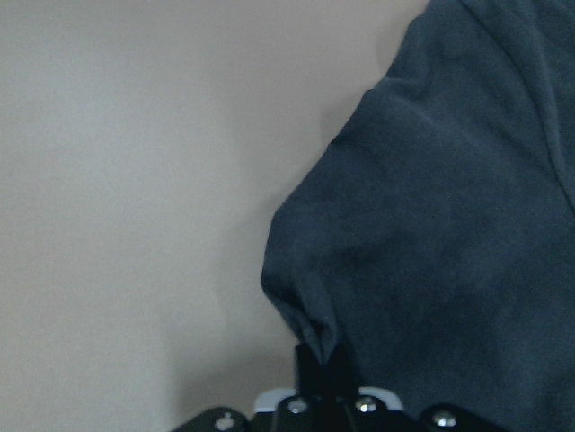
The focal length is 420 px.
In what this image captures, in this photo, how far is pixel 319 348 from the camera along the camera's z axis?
0.145 metres

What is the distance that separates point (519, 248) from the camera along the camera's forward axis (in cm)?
19.4

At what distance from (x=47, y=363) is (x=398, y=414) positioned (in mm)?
135

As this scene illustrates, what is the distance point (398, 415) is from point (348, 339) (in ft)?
0.213

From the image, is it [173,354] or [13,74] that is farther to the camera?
[13,74]

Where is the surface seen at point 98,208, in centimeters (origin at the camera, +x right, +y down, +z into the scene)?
(-8.2, -0.4, 18.1)

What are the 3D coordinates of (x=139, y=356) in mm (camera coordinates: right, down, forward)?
(-59, 55, 167)

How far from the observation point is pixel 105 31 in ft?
0.670

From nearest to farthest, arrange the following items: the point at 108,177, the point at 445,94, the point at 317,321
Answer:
the point at 317,321 < the point at 108,177 < the point at 445,94

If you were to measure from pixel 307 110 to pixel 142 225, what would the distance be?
0.306ft

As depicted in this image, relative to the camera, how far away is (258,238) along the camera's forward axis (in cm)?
18.5

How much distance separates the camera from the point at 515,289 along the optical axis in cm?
18.7

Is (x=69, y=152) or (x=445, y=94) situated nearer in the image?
(x=69, y=152)

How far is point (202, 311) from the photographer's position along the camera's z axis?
0.174 meters

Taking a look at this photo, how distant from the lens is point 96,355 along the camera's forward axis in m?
0.166

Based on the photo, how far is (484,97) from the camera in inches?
8.55

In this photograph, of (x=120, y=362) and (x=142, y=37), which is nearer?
(x=120, y=362)

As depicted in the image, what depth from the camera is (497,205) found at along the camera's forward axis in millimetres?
197

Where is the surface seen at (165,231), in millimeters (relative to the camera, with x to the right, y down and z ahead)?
(-53, 6, 181)

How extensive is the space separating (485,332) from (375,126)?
10.4 centimetres

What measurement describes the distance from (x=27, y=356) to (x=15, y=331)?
1.1 centimetres

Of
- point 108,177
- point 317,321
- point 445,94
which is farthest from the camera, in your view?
point 445,94

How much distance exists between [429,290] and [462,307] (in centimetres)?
1.6
